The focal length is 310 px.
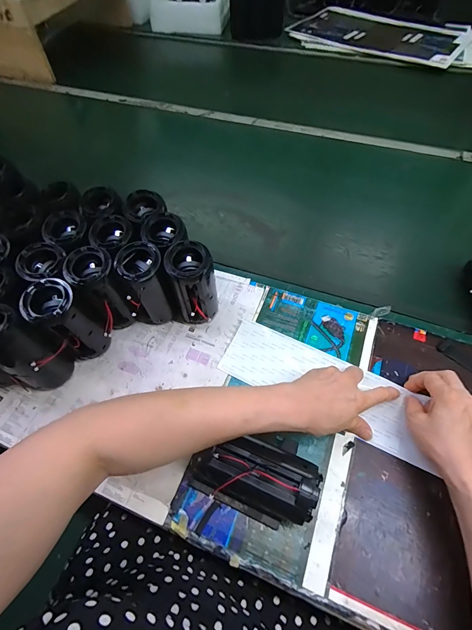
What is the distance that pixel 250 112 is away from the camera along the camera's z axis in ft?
4.93

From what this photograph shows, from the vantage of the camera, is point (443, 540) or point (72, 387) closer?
point (443, 540)

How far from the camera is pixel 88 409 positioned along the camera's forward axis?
0.31 meters

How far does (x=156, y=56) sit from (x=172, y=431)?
1858mm

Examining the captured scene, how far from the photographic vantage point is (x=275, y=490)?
1.106ft

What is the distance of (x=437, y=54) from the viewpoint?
1101 millimetres

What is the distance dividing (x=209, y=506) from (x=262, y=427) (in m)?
0.14

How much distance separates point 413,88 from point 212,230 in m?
1.15

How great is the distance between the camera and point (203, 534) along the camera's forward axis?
1.195 ft

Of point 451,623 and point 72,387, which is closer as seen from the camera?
point 451,623

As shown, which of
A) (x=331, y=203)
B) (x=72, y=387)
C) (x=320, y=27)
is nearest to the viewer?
(x=72, y=387)

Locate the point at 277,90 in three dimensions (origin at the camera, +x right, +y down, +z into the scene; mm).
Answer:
(192, -1031, 1427)

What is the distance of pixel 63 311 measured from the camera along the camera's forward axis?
0.38m

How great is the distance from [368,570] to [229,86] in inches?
70.23

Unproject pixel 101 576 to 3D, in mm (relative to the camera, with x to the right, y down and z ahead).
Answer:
(-177, 344, 408)

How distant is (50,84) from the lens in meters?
1.12

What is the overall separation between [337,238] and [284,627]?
842 mm

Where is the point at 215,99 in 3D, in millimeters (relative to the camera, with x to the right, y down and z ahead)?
(-102, -1061, 1529)

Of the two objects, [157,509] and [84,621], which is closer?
[84,621]

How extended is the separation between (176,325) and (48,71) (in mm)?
1186

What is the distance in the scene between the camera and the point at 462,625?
1.028 ft

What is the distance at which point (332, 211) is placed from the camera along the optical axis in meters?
0.88

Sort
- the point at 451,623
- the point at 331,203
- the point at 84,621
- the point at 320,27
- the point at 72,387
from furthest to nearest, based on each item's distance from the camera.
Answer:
the point at 320,27
the point at 331,203
the point at 72,387
the point at 451,623
the point at 84,621
